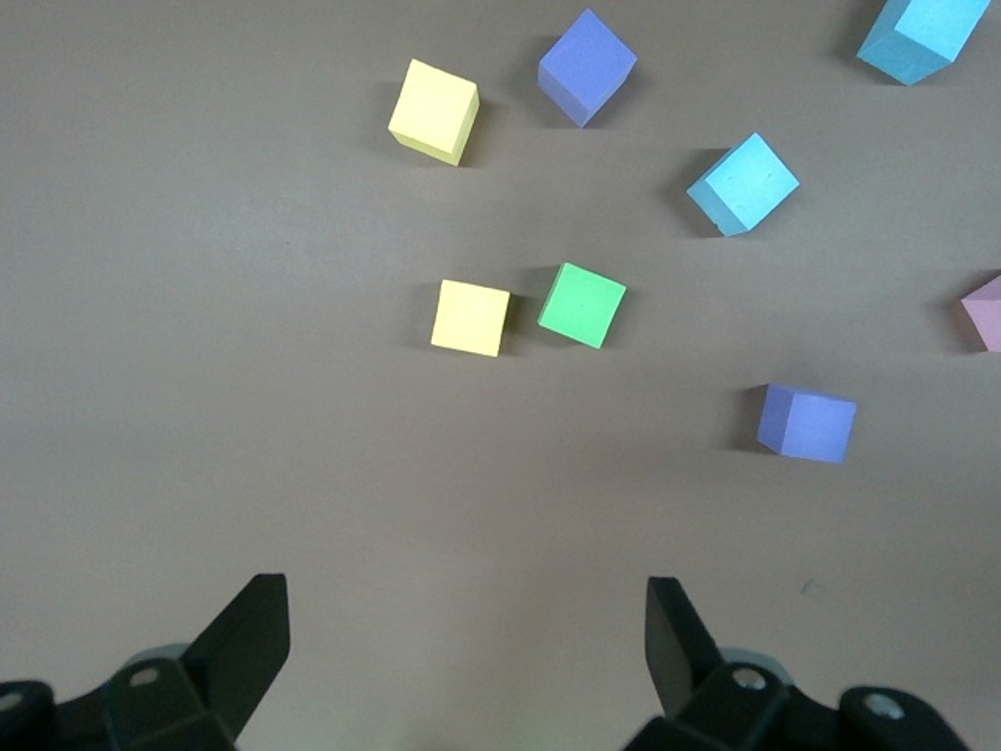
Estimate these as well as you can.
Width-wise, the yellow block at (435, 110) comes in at 7 cm.
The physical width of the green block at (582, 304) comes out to 6 cm.
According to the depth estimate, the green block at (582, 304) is 55 cm from the camera.
